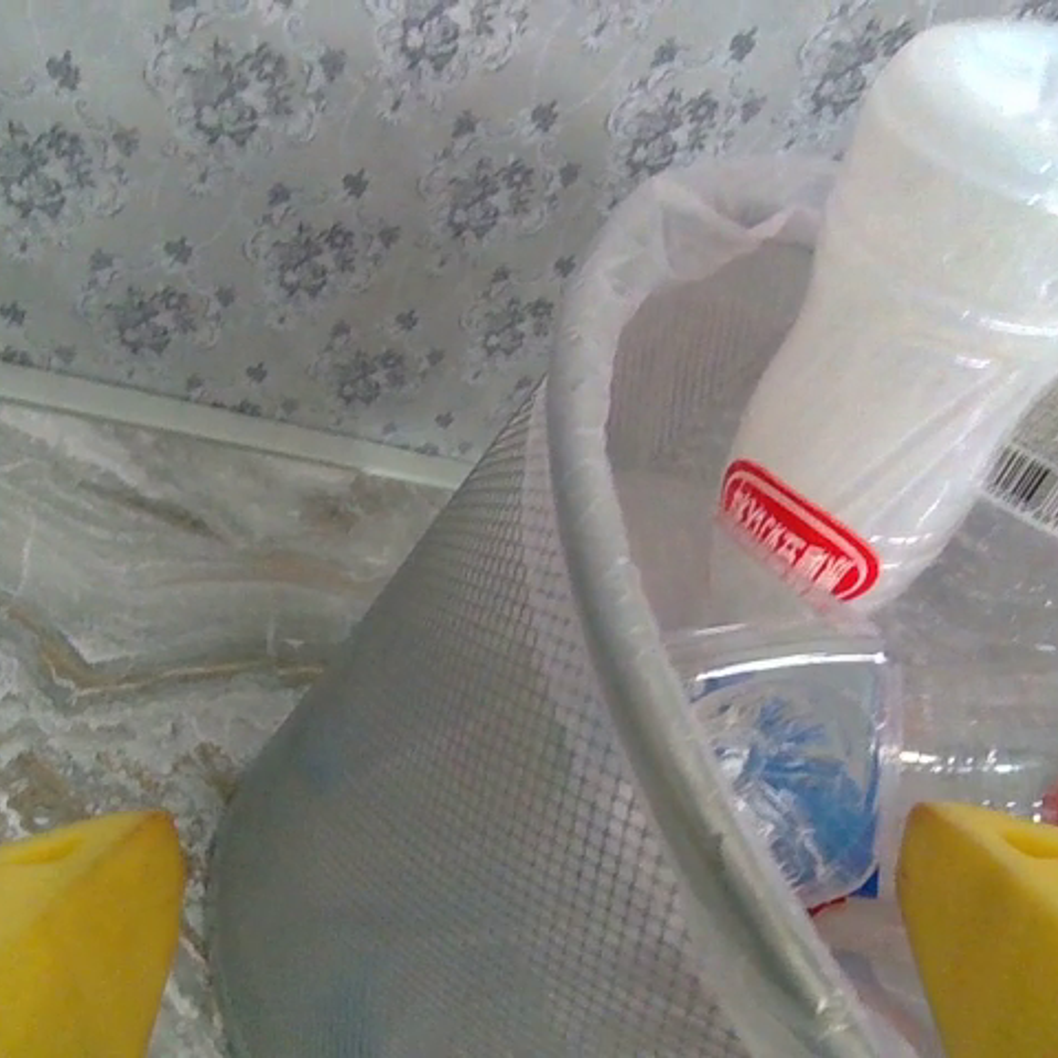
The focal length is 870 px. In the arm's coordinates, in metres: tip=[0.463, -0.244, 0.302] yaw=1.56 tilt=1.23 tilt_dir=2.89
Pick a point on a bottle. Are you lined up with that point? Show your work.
Bottle: pixel (1030, 164)
Where the gripper would land, going straight down: below the image
Offset right in the image ≈ 0.039 m
Offset up in the image ≈ 0.085 m
Image right, in the arm's axes = (cos(yaw), sin(yaw)) = (cos(1.56), sin(1.56)) = (0.011, 1.000)
Image up, in the arm's axes = (-sin(yaw), cos(yaw)) = (-1.000, 0.011)
Move = offset right × image right + offset up × image up = 0.039 × (0.011, 1.000) + 0.085 × (-1.000, 0.011) = (-0.085, 0.040) m
Target = tip + move = (0.463, -0.244) + (-0.085, 0.040) = (0.378, -0.204) m
Length of the move = √((-0.085)² + 0.040²) = 0.094 m
Lined up (within 0.02 m)? 0.094 ≥ 0.02, so no
